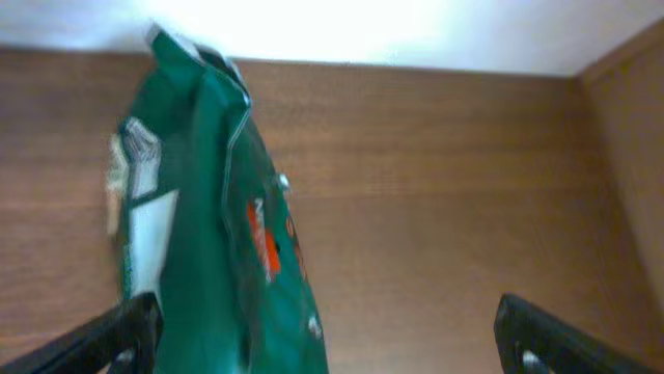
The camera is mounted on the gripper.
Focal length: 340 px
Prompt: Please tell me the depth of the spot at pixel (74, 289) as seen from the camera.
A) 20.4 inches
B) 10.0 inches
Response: B) 10.0 inches

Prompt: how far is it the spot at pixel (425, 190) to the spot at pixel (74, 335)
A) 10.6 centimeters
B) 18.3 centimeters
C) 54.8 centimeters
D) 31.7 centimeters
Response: D) 31.7 centimeters

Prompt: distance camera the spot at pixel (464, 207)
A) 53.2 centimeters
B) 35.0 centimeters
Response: B) 35.0 centimeters

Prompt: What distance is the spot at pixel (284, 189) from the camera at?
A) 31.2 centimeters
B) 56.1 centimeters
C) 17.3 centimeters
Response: A) 31.2 centimeters

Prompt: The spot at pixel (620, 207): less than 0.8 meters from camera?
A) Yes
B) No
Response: A) Yes

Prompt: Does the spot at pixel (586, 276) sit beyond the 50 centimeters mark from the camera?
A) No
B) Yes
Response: A) No

